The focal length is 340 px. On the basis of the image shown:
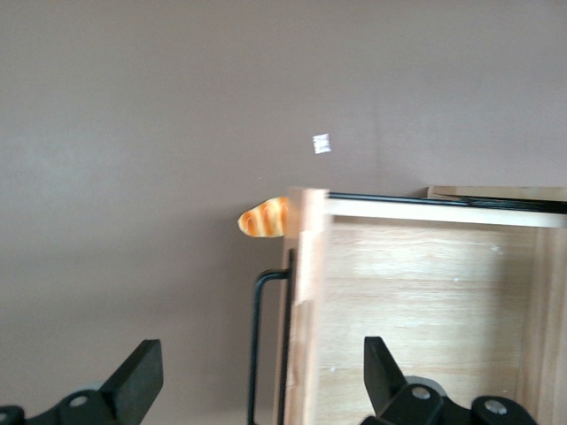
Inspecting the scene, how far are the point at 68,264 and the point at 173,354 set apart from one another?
0.740 ft

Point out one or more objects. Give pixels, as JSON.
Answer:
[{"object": "handle", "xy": [254, 345]}]

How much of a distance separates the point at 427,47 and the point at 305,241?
0.483 metres

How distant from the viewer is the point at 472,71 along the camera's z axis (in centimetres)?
58.2

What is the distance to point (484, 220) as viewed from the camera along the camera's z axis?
0.317 m

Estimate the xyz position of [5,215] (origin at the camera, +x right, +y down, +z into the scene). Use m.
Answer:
(-0.437, -0.003, 0.533)

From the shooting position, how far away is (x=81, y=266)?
0.552m

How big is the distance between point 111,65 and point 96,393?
551 millimetres

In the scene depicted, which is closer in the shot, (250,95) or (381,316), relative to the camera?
(381,316)

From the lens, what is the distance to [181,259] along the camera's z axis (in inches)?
22.29

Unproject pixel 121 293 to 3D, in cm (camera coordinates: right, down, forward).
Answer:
(-27.0, 12.5, 56.3)

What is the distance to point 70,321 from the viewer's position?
1.834 ft

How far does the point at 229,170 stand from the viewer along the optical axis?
1.834 feet

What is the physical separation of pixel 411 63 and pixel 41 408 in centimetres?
84.2

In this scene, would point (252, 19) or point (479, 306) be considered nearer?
point (479, 306)

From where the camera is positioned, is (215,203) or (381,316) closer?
(381,316)

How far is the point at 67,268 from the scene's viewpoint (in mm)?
550

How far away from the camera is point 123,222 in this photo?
55.1 cm
